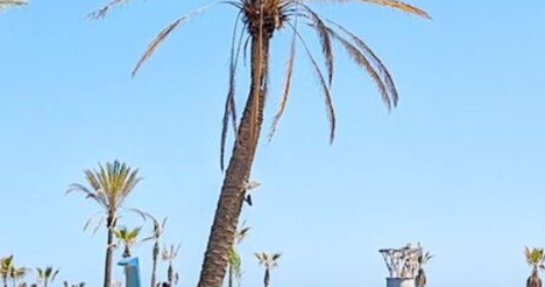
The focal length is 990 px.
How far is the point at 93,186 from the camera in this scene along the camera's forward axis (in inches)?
1901

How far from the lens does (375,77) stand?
16.9 metres

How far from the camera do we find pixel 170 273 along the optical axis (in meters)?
52.5

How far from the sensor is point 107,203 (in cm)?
4815

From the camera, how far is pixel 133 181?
48.1 metres

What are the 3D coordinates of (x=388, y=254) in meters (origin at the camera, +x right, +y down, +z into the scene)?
(9.25, 8.85, 78.59)

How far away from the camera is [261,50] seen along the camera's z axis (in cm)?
1567

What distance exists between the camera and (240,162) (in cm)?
1546

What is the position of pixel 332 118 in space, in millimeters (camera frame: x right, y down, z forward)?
(1021, -426, 16703)

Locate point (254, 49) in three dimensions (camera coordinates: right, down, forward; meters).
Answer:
(-0.28, -1.50, 15.76)

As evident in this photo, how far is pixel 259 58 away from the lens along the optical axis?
51.4 feet

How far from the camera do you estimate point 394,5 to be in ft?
54.9
